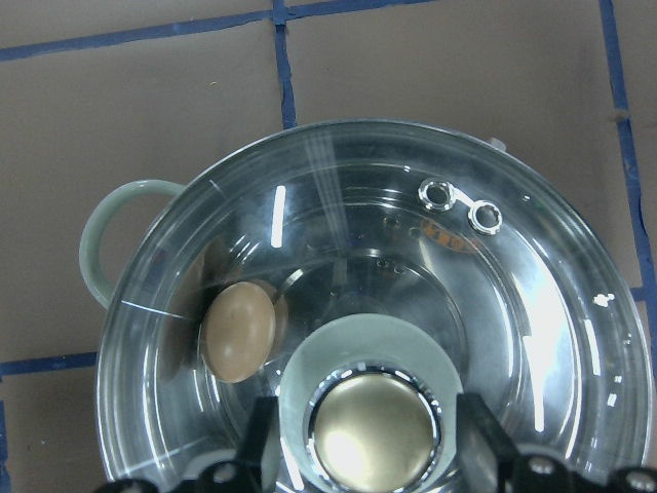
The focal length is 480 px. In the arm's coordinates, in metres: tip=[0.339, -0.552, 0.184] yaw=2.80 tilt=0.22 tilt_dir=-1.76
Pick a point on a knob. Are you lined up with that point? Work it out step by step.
Knob: at (375, 432)
Spot straight below the gripper: (365, 418)
Offset right in the picture ≈ 0.003 m
Offset up in the picture ≈ -0.001 m
Picture right, in the arm's axes = (cos(yaw), sin(yaw)) = (cos(2.80), sin(2.80)) = (-0.942, 0.335)
Picture up, in the arm's axes = (-sin(yaw), cos(yaw)) = (-0.335, -0.942)
Move = offset right × picture right + offset up × picture up = 0.003 × (-0.942, 0.335) + (-0.001) × (-0.335, -0.942) = (-0.002, 0.002) m
New position = tip + move = (0.339, -0.552) + (-0.002, 0.002) = (0.337, -0.550) m
Distance to move = √((-0.002)² + 0.002²) = 0.003 m
Lined up (within 0.02 m)? 0.003 < 0.02, so yes
